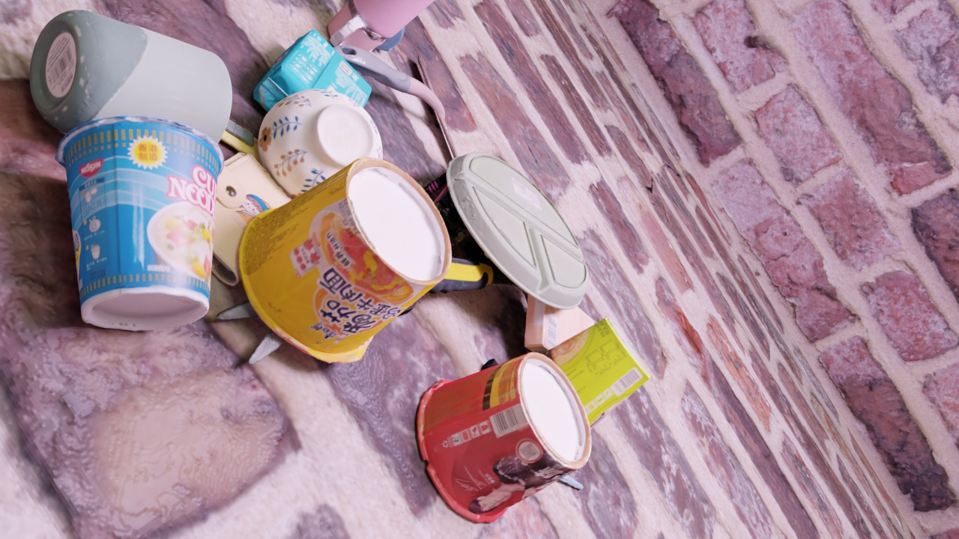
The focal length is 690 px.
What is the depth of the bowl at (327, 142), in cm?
61.4
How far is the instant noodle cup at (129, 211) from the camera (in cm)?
43.2
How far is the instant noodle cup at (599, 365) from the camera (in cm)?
75.4
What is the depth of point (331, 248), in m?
0.480
